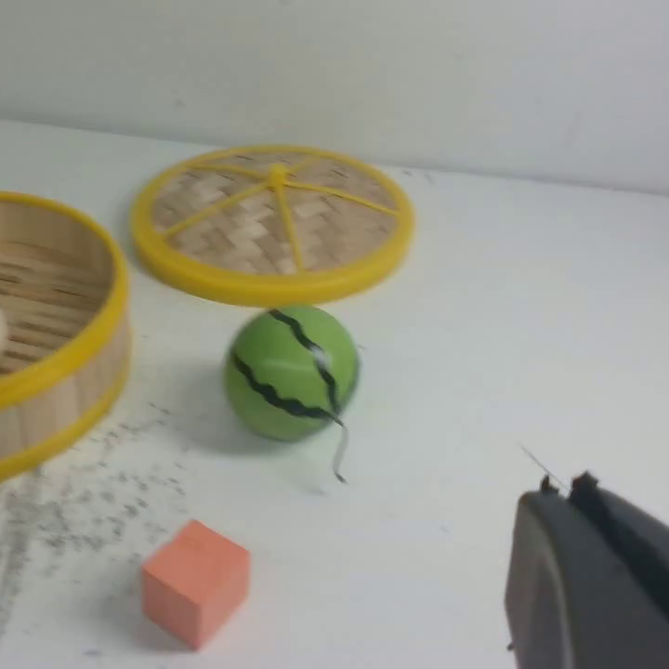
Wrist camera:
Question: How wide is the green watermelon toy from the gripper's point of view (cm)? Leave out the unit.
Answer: 7.4

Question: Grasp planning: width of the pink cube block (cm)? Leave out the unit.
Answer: 4.5

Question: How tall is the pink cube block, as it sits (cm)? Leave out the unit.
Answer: 3.6

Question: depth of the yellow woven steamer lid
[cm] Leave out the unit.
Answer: 60.9

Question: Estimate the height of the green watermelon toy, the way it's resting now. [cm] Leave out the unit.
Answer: 7.6

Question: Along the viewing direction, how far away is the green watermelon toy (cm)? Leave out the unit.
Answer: 43.6

